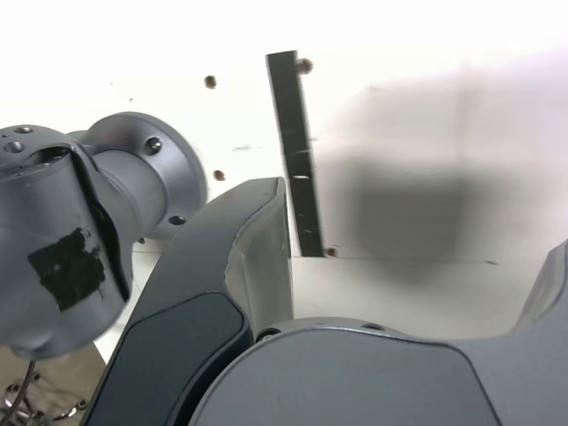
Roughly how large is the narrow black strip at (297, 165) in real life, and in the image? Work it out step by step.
True size ≈ 14.8 cm
Opposite edges: (281, 53), (310, 256)
Apparent size = √((310 - 281)² + (256 - 53)²) = 205 px
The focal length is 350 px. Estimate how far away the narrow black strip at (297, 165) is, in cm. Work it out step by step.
Distance = focal length × true size / apparent size = 350 × 14.8 / 205 = 25.3 cm
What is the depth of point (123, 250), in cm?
21.3
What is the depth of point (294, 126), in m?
0.227
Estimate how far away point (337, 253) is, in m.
0.267
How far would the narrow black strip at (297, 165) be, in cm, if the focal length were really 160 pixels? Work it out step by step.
Distance = focal length × true size / apparent size = 160 × 14.8 / 205 = 11.6 cm
